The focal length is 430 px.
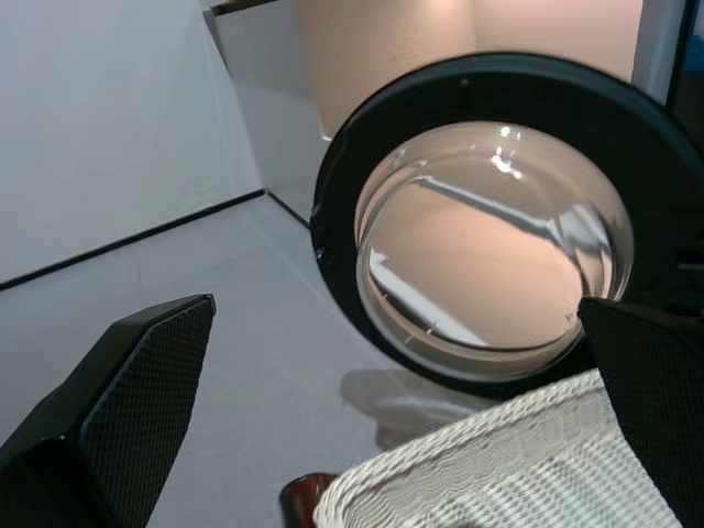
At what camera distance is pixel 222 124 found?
168.2 centimetres

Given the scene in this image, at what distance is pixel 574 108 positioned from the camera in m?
0.362

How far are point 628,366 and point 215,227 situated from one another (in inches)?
67.05

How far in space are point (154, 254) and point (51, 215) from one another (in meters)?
0.372

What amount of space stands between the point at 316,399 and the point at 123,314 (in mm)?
711

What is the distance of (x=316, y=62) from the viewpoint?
962 mm

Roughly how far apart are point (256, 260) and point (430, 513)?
3.791 ft

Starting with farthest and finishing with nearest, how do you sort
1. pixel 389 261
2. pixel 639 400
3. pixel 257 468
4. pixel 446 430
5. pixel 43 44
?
pixel 43 44
pixel 257 468
pixel 389 261
pixel 446 430
pixel 639 400

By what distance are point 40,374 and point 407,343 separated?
1.048 m

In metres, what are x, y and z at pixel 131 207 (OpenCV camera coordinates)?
(-0.822, -0.228, 1.637)

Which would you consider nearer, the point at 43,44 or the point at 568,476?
the point at 568,476

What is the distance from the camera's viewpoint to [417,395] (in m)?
0.863

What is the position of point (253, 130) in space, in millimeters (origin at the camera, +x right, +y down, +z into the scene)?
(-355, -515, 1625)

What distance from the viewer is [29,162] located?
1.406 m

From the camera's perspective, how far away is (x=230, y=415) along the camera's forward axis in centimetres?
89.8

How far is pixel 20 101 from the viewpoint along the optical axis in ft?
4.376

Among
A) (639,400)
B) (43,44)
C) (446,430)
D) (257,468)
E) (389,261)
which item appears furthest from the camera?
(43,44)

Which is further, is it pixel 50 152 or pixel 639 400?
pixel 50 152

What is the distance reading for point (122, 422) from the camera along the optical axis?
69mm

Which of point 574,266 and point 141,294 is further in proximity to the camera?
point 141,294

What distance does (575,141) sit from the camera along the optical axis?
0.374 meters

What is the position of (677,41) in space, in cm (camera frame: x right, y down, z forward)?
(28.1, -19.3, 36.7)

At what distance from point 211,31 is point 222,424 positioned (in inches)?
52.92
